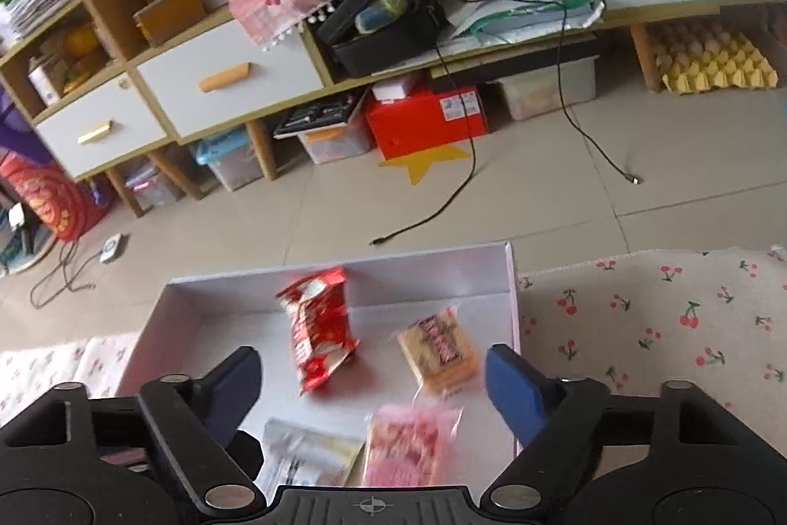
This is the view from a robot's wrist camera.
**Question:** Exceeds 2 cm in width: the tan wafer packet at (x=438, y=348)? (yes/no)
**Answer:** Yes.

**Question:** Checking: how far is the tan wafer packet at (x=438, y=348) from my camera right now? Round it.
**Answer:** Approximately 26 cm.

**Question:** What's the actual width across the red snack packet at (x=318, y=330)? Round it.
**Answer:** Approximately 4 cm.

**Question:** From where the camera stands, is the shallow white box or the pink packet at (x=406, y=445) closer?
**Answer:** The pink packet.

**Question:** Please compare the white packet at (x=308, y=452) and the red snack packet at (x=318, y=330) and say which is nearer to the camera.
**Answer:** The white packet.

**Question:** Depth estimate for the cherry-print tablecloth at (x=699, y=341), please. Round it.
**Answer:** Approximately 22 cm.

